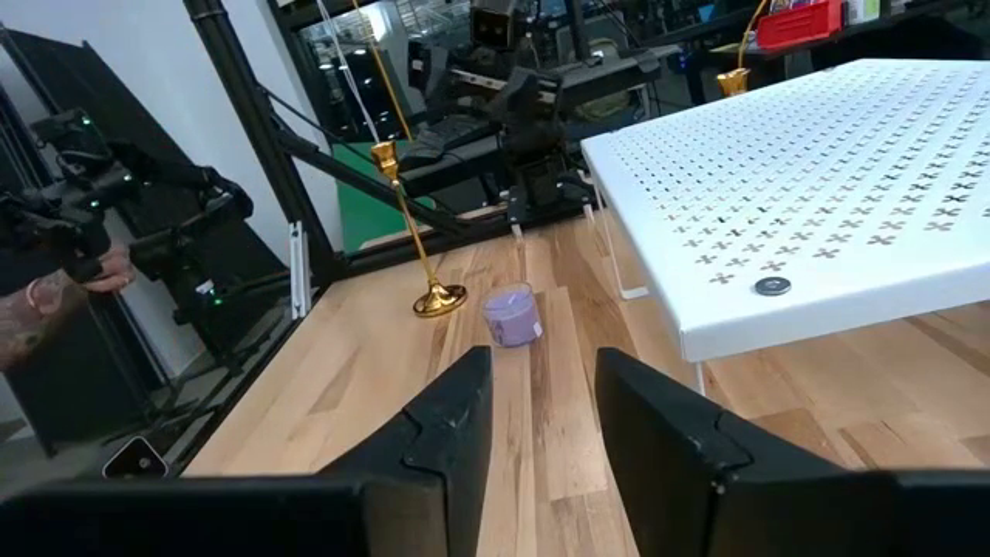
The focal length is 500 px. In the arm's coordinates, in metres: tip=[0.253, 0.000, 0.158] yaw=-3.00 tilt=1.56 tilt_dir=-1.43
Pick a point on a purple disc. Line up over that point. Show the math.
Purple disc: pixel (514, 314)
Going straight down, the gripper lands: below the image
Gap right in the image ≈ -0.041 m
Gap up in the image ≈ 0.315 m
Image right, in the arm's axes = (cos(yaw), sin(yaw)) = (cos(-3.00), sin(-3.00)) = (-0.990, -0.141)
Image up, in the arm's axes = (-sin(yaw), cos(yaw)) = (0.141, -0.990)
Move = gap right · image right + gap up · image up = -0.041 · (-0.990, -0.141) + 0.315 · (0.141, -0.990) = (0.085, -0.306) m
New position = tip + move = (0.253, 0.000) + (0.085, -0.306) = (0.338, -0.306) m
Distance to move = √(0.085² + (-0.306)²) = 0.318 m
Lined up to begin with (within 0.02 m)? 0.318 ≥ 0.02, so no
